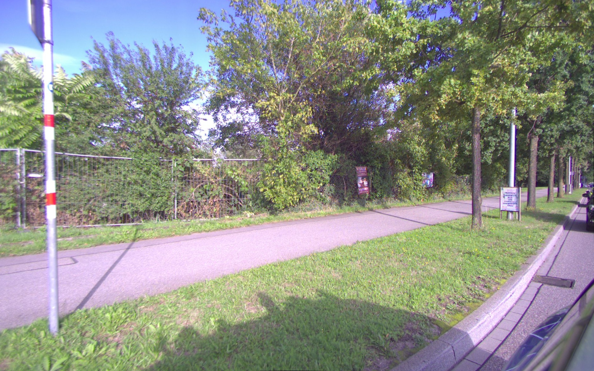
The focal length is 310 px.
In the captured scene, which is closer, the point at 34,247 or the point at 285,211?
the point at 34,247

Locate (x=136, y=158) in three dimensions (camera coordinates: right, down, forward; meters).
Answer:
(-4.19, -0.61, 8.22)

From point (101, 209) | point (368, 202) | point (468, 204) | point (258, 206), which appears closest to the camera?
point (101, 209)

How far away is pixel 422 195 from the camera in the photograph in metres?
17.5

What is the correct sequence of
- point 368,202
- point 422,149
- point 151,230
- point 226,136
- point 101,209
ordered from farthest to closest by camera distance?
point 422,149 > point 368,202 > point 226,136 > point 101,209 > point 151,230

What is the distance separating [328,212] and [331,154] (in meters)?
2.49

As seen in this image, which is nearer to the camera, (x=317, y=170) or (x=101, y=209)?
(x=101, y=209)

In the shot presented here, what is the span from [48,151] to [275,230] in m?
6.53

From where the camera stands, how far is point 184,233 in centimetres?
710

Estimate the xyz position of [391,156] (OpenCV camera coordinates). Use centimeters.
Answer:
(512, -129, 1598)

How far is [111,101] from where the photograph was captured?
8.23 meters

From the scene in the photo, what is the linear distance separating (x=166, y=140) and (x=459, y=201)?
17.8 metres

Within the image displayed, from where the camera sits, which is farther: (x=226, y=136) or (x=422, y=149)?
(x=422, y=149)

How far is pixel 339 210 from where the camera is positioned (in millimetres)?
11609

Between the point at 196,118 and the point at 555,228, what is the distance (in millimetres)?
11909

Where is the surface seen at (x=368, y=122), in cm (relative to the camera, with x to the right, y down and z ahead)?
(308, -232, 1250)

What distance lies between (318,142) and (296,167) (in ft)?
9.50

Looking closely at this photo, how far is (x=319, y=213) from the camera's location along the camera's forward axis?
10.8 metres

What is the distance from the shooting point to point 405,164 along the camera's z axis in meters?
16.3

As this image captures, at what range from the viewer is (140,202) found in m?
8.71

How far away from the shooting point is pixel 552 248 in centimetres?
703

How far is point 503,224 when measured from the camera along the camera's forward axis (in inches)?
384

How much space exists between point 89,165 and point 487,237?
10.3 metres
